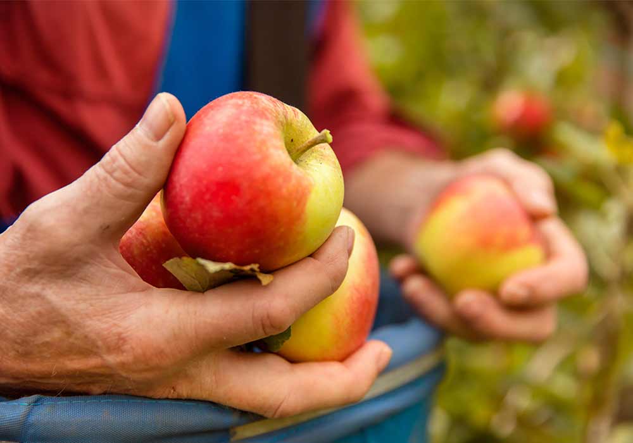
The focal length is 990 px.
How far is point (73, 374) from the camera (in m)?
0.479
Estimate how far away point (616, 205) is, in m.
0.788
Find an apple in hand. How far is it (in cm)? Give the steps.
Pixel: (252, 184)
Edges: (167, 181), (342, 185)
Span in pixels = sqrt((342 - 167)^2 + (185 - 181)^2) = 175 px
Physical span ≈ 8.4 cm
Distance = focal length * physical span / span in pixels = 990 * 8.4 / 175 = 47.5 cm
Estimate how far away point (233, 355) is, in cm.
50.2
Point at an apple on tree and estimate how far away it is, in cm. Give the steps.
Pixel: (521, 113)
Edges: (492, 107), (551, 119)
Span in pixels = sqrt((551 - 492)^2 + (119 - 107)^2) = 60 px
Physical span ≈ 6.2 cm
Distance = focal length * physical span / span in pixels = 990 * 6.2 / 60 = 102.3 cm
